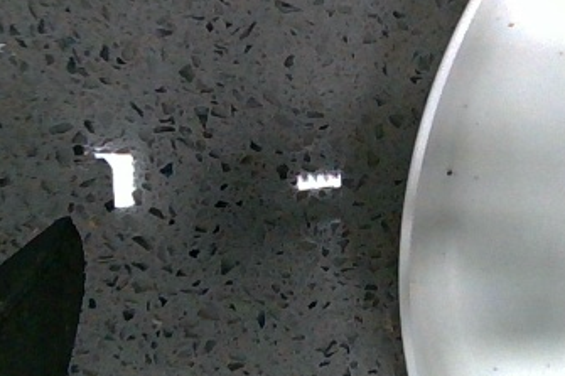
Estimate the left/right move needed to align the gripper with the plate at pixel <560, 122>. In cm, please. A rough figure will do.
right: 4
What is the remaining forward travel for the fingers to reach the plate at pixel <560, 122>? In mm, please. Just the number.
30
